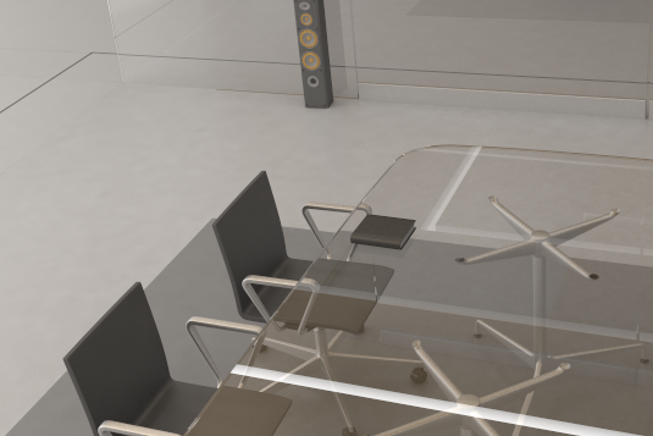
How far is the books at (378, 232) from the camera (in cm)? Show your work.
Edge pixels: (356, 228), (412, 235)
Physical size ≈ 19.4 cm
Size in the image = √((412 - 356)² + (235 - 228)²) = 56 px
Focal length ≈ 1080 px
Depth = focal length · physical size / size in the image = 1080 · 19.4 / 56 = 374.1 cm
